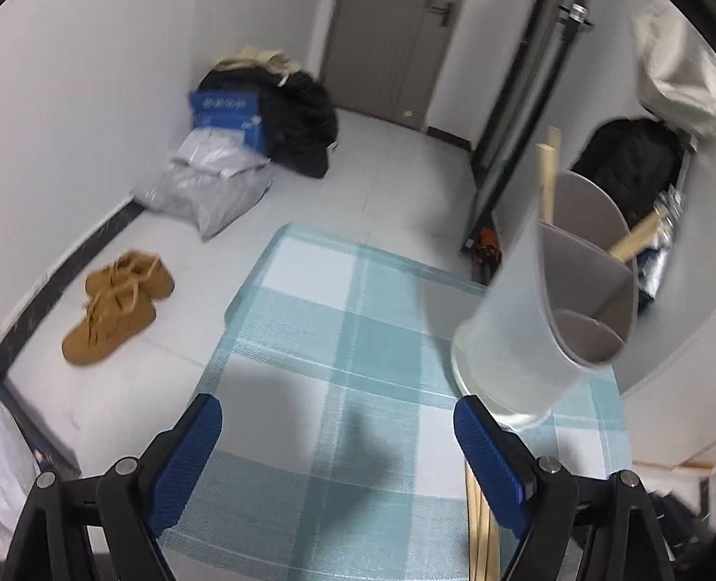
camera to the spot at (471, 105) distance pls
197.4 centimeters
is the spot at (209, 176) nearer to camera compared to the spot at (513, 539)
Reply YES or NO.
NO
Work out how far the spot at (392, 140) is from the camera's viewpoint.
190.8 centimeters
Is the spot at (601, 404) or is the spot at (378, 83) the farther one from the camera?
the spot at (378, 83)
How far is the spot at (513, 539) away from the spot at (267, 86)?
128.5 centimeters
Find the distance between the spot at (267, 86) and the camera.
95.1 centimeters
